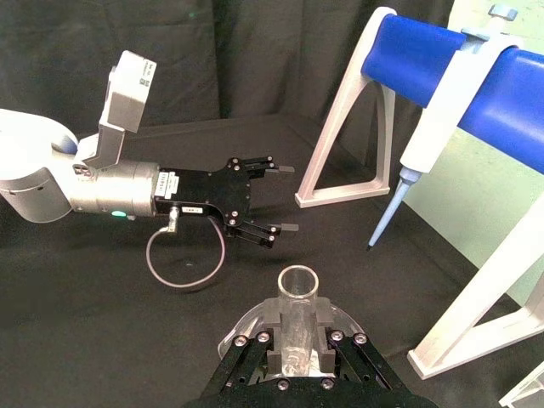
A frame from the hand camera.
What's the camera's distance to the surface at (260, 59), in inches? It's 28.3 inches away.
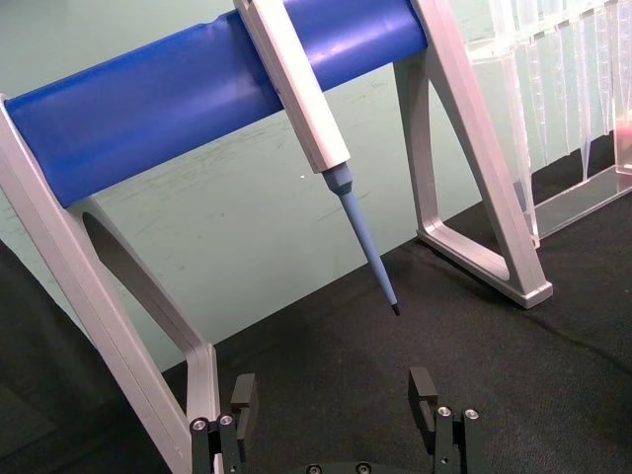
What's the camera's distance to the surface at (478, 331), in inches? It's 11.7 inches away.
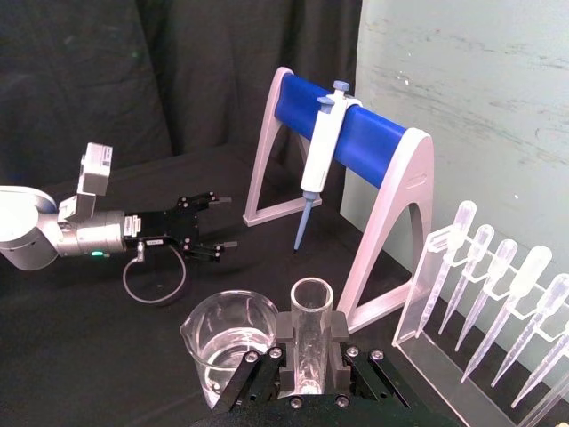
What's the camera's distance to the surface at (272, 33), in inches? It's 31.8 inches away.
